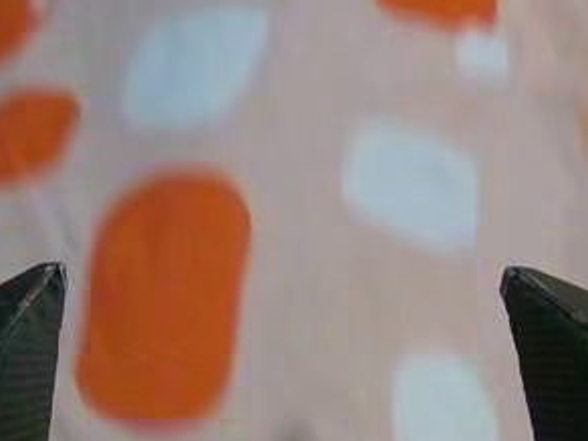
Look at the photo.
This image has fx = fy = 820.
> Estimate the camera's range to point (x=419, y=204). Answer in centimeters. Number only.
25
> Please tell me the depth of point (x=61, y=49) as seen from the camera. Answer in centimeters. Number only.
29
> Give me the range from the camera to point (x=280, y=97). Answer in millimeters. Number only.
262
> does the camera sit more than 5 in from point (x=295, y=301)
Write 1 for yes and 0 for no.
1
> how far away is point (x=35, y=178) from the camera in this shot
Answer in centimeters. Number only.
26
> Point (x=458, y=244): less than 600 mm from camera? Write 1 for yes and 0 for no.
1
